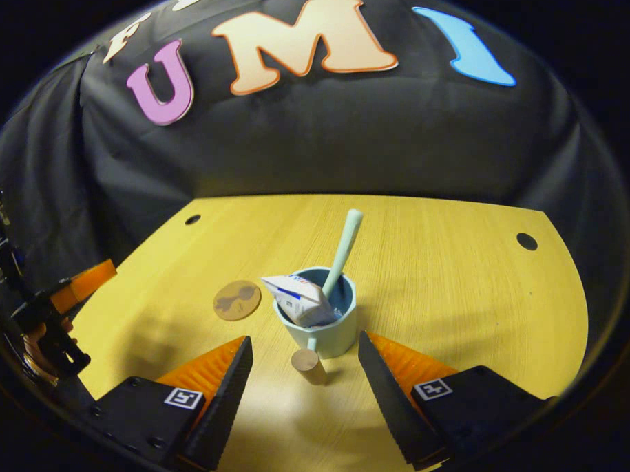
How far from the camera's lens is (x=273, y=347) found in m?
0.24

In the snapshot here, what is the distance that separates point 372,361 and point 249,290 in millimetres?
253

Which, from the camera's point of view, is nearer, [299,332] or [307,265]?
[299,332]

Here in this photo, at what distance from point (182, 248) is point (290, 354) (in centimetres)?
39.1

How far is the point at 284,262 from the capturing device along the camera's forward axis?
0.37 m

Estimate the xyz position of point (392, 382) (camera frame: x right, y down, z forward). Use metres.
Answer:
(0.038, 0.077, 0.079)

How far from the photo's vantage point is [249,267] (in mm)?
372

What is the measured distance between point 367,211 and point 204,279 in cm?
35.4

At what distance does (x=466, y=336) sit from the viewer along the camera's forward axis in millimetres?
195

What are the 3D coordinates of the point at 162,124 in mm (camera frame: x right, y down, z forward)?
(-439, -383, 462)

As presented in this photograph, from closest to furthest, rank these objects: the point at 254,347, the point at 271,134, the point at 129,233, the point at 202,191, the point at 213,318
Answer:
the point at 254,347, the point at 213,318, the point at 271,134, the point at 202,191, the point at 129,233

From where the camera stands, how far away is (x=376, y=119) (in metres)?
0.39

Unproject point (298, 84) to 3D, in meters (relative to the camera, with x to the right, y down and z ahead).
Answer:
(-0.028, -0.365, 0.368)

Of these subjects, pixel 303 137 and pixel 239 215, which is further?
pixel 239 215

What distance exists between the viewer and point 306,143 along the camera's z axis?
46.8cm

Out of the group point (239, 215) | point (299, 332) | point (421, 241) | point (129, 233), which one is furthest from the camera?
point (129, 233)

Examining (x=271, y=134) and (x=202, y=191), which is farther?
(x=202, y=191)

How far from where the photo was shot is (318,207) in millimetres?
499

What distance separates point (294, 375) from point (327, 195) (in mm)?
444

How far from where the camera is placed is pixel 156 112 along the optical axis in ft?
1.40

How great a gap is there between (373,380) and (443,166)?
482mm

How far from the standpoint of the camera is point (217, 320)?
0.935ft

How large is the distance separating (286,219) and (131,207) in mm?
714
